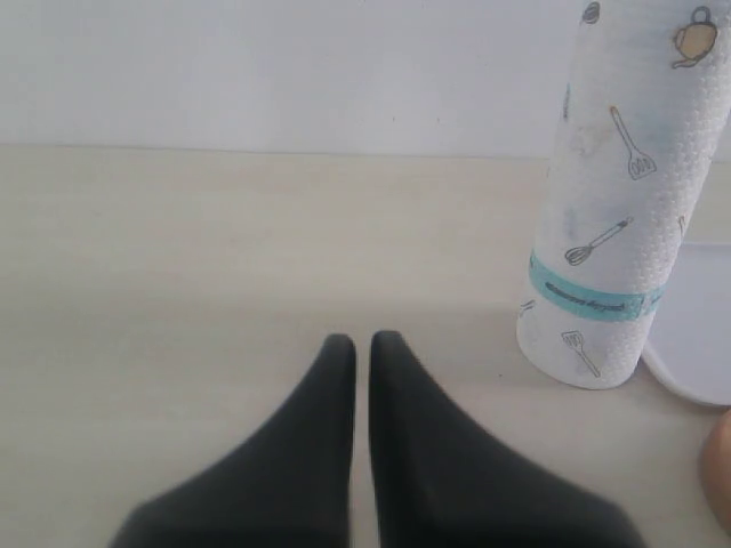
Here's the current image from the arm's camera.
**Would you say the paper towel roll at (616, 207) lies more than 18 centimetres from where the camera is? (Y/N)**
Y

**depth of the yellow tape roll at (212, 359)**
This image doesn't seem to have a yellow tape roll in it.

